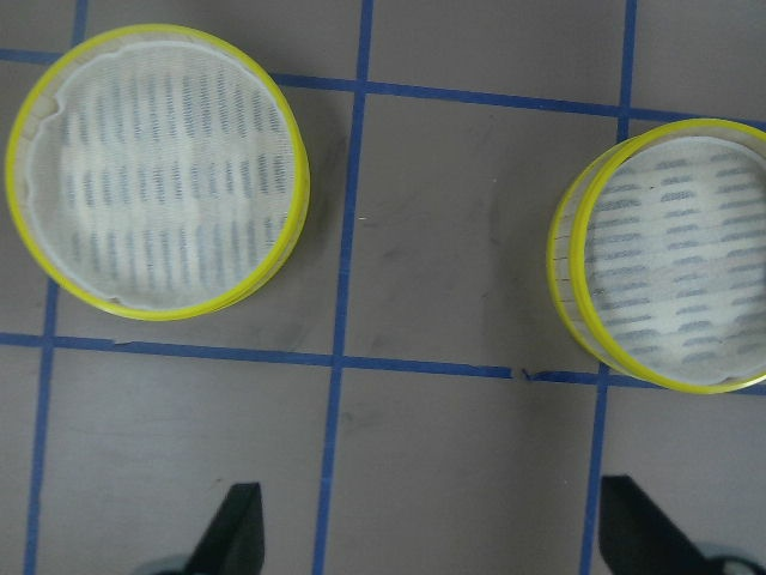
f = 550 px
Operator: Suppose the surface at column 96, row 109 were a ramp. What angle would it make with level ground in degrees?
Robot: Around 23°
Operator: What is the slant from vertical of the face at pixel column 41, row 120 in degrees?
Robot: Around 26°
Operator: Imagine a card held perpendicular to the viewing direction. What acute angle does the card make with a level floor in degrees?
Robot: Around 3°
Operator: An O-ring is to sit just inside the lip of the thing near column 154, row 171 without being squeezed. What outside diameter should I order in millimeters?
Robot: Around 212 millimeters
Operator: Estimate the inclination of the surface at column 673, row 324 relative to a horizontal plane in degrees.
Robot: Around 4°
